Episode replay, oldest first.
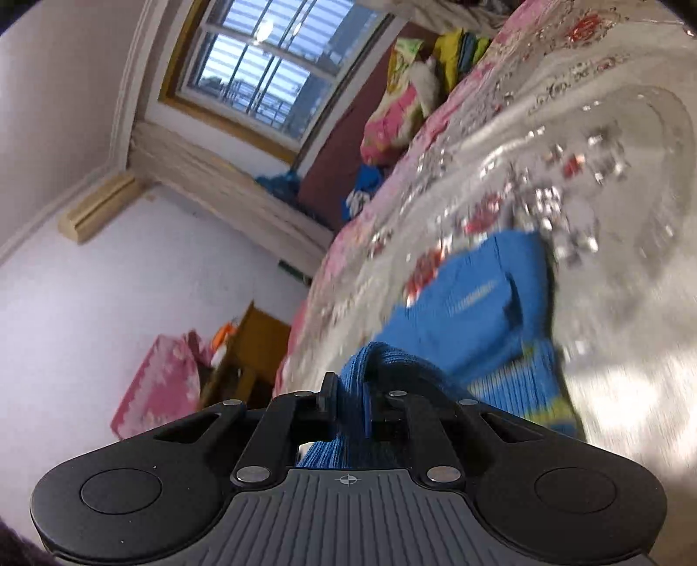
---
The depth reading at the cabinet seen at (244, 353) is 158 cm.
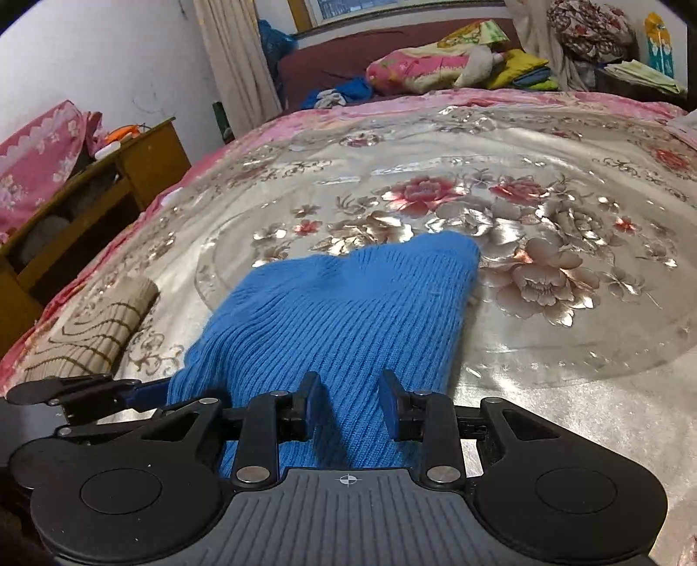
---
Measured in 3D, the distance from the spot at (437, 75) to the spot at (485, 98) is 67 cm.
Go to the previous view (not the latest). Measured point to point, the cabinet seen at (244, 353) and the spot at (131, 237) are 147 cm apart.
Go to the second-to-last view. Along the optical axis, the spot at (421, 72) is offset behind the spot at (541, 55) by 87 cm.
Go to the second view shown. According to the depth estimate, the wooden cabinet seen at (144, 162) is 112 cm from the camera.
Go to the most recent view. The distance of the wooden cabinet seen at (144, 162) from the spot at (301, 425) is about 150 cm.
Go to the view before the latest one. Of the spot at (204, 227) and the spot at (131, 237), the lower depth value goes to the spot at (131, 237).
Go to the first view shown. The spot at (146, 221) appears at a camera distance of 222 cm.
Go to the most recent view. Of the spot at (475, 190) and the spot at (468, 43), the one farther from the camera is the spot at (468, 43).
